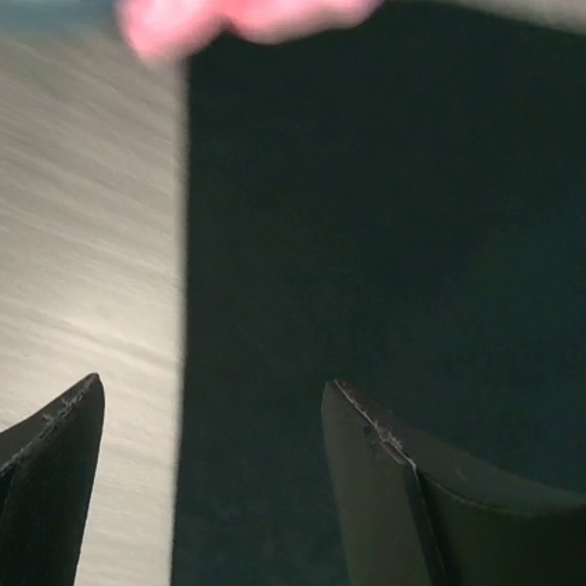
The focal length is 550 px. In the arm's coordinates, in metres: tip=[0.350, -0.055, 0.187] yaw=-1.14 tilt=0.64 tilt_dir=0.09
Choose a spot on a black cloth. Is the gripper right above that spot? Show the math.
Black cloth: at (432, 188)
Where the gripper would land: (145, 271)
Error right in the image ≈ 0.178 m
Error up in the image ≈ 0.045 m
Image right, in the arm's axes = (cos(yaw), sin(yaw)) = (cos(-1.14), sin(-1.14)) = (0.418, -0.909)
Image up, in the arm's axes = (-sin(yaw), cos(yaw)) = (0.909, 0.418)
Move = error right × image right + error up × image up = 0.178 × (0.418, -0.909) + 0.045 × (0.909, 0.418) = (0.115, -0.143) m
New position = tip + move = (0.350, -0.055) + (0.115, -0.143) = (0.465, -0.198) m
Length of the move = √(0.115² + (-0.143)²) = 0.184 m
Lined up (within 0.02 m)? 0.184 ≥ 0.02, so no
